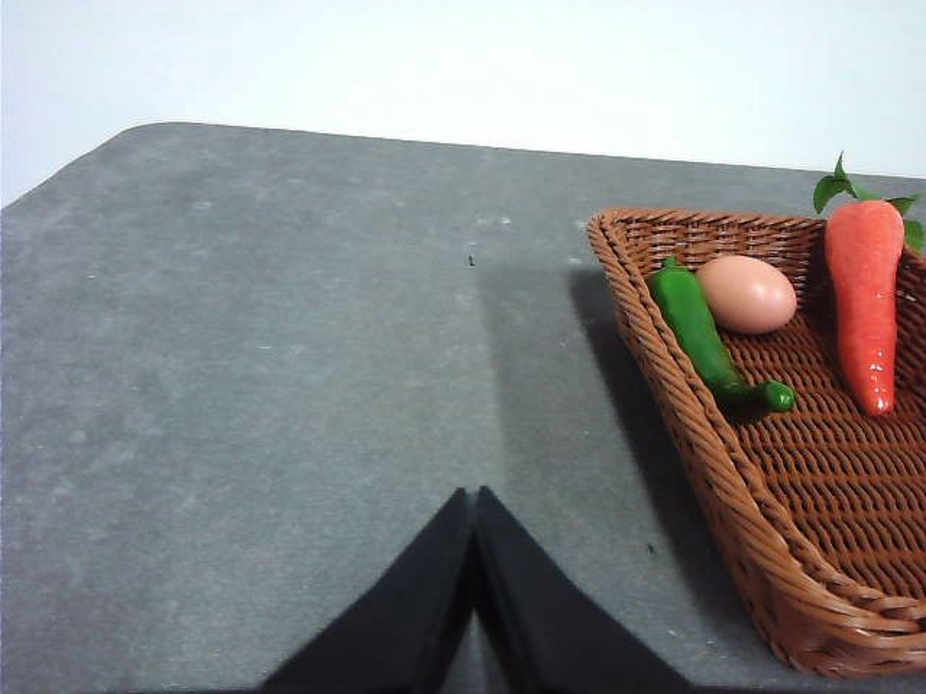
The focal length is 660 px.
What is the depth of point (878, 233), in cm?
37.0
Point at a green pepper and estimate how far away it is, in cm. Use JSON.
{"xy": [706, 334], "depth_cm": 34.1}
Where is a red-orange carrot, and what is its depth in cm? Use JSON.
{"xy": [865, 302], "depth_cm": 35.4}
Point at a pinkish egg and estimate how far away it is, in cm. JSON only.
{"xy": [747, 294], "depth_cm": 37.2}
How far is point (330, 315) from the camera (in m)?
0.40
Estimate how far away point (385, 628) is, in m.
0.08
